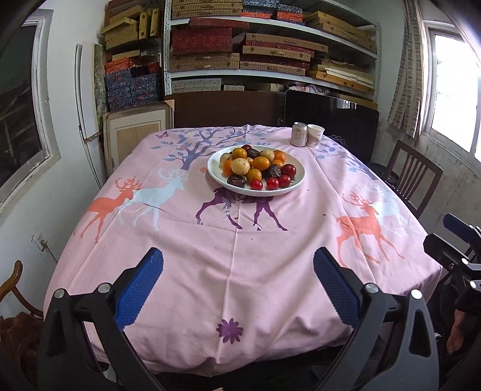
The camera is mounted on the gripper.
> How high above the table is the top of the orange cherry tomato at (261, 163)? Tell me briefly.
It reaches 2.2 in.
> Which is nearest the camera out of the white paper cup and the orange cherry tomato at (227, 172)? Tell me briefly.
The orange cherry tomato is in front.
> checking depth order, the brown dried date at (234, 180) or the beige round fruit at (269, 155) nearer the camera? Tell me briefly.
The brown dried date.
